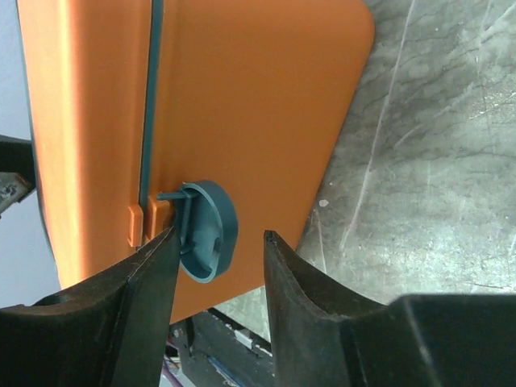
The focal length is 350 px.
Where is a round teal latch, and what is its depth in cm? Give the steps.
Location: (206, 223)
Endpoints: (189, 183), (220, 274)
Span in the image = sqrt((220 - 189)^2 + (274 - 183)^2) = 96 px
Real span ≈ 4.0 cm
Distance = focal length * real span / span in the image = 350 * 4.0 / 96 = 14.6 cm
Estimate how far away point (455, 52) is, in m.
0.157
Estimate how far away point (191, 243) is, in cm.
15.6
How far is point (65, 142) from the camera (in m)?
0.128
